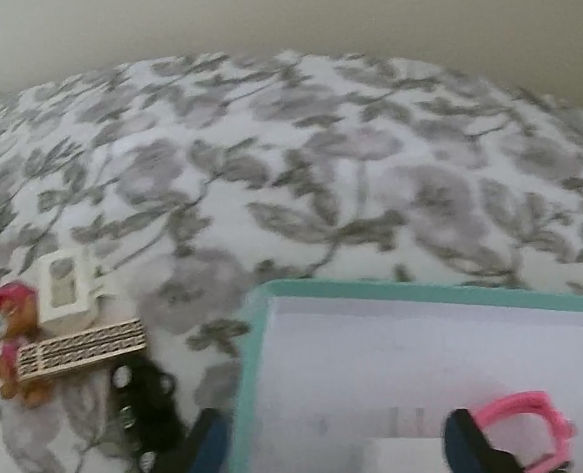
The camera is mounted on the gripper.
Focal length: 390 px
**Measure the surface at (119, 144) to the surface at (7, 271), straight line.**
about 144 mm

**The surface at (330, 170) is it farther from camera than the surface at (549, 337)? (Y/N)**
Y

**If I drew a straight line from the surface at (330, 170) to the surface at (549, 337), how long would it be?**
about 177 mm

